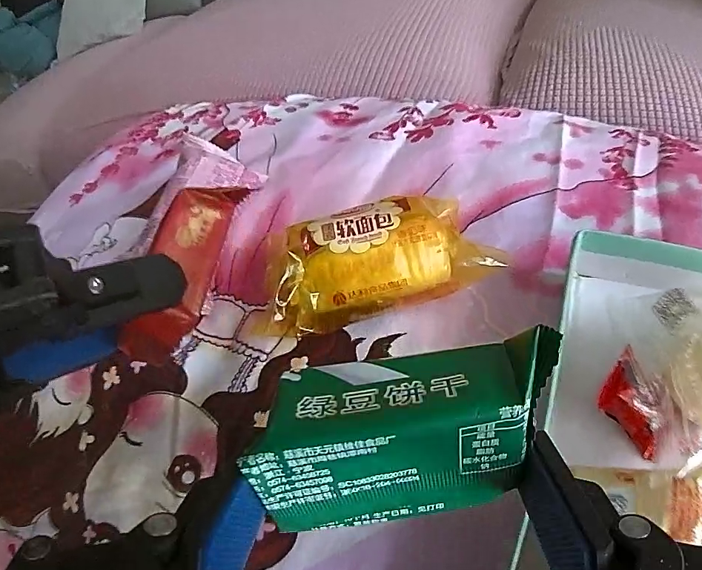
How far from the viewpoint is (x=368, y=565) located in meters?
0.149

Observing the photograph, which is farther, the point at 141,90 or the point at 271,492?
the point at 141,90

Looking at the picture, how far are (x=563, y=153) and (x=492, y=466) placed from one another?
0.230m

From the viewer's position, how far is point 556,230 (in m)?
0.219

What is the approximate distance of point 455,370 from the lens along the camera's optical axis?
9.9 cm

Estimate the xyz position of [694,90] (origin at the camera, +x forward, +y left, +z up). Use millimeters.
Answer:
(282, -288, 175)

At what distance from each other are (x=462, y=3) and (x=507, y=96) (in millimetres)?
248

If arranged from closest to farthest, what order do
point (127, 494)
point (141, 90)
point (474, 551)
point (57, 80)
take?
point (474, 551) → point (127, 494) → point (141, 90) → point (57, 80)

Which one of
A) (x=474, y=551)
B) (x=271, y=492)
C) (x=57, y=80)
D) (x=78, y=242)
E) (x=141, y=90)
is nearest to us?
(x=271, y=492)

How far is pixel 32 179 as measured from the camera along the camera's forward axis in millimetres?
720

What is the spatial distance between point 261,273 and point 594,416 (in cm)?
18.3

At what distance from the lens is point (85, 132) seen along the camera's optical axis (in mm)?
596

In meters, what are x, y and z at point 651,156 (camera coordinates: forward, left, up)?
(0.244, -0.194, 0.089)

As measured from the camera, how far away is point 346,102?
1.155ft

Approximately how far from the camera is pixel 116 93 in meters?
0.600

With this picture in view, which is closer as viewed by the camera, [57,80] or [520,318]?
[520,318]

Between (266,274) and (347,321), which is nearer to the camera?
(347,321)

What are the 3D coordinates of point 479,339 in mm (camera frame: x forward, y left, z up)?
(196, -57, -24)

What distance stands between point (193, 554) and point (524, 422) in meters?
0.072

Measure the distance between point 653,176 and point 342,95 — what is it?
272 mm

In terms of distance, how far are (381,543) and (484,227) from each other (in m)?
0.163

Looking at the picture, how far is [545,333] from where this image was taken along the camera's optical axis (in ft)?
0.299

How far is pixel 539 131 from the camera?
0.280 m
